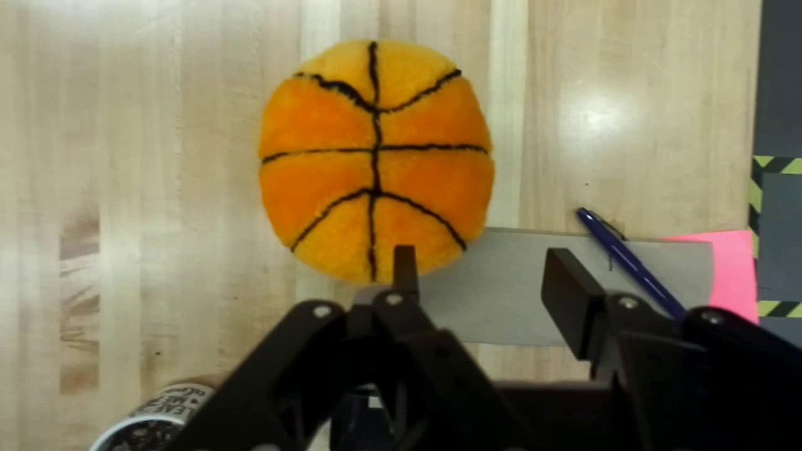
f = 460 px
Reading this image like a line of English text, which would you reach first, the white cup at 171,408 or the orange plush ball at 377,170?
the white cup
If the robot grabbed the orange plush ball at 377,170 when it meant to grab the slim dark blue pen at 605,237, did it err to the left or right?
left
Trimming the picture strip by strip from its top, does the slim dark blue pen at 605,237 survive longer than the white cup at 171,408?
no
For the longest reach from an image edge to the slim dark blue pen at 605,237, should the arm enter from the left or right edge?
left
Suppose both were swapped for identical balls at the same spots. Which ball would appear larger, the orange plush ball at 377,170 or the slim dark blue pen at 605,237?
the orange plush ball
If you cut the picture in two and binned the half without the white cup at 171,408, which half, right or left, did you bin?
right
